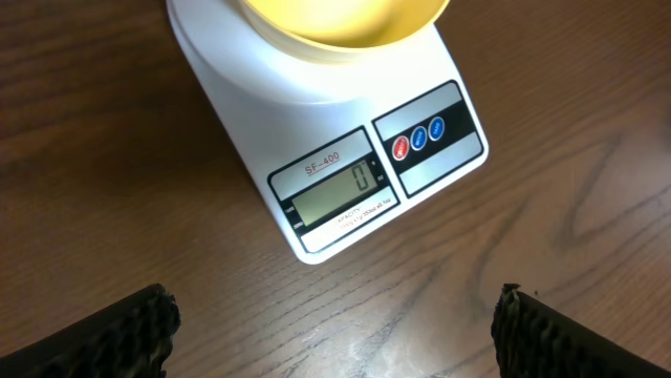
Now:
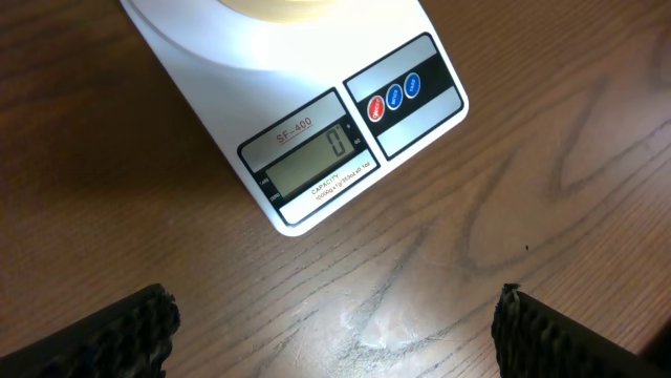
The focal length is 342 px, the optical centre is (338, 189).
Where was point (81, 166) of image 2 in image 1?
[118, 180]
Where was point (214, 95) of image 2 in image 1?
[251, 124]
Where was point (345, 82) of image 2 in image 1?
[373, 121]
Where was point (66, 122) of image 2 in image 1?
[110, 138]
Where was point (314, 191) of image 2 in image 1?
[335, 222]
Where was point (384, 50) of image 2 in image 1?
[412, 94]
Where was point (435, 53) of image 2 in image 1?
[460, 99]
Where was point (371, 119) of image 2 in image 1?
[395, 157]
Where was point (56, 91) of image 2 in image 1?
[104, 109]
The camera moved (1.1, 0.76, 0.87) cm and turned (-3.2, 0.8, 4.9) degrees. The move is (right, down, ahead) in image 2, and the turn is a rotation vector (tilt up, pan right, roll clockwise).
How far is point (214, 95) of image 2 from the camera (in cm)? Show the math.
Match in image 1: (251, 124)
Lens distortion: small
With the camera's turn undone = (251, 124) rotated by (3.2, -0.8, -4.9) degrees = (239, 112)
Shift in x = 239 - 214 = 25 px
Pixels from centre = 239 - 338 = -99 px
Depth = (focal length · move right - pixels from centre · move ahead) / shift = (342 · 1.1 - (-99) · 0.87) / 25 = (376.2 - (-86.13)) / 25 = 462.33 / 25 = 18.5 cm
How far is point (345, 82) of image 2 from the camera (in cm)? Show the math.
Match in image 1: (373, 121)
Lens distortion: small
With the camera's turn undone = (373, 121) rotated by (3.2, -0.8, -4.9) degrees = (362, 98)
Shift in x = 362 - 345 = 17 px
Pixels from centre = 362 - 338 = 24 px
Depth = (focal length · move right - pixels from centre · move ahead) / shift = (342 · 1.1 - 24 · 0.87) / 17 = (376.2 - 20.88) / 17 = 355.32 / 17 = 20.9 cm
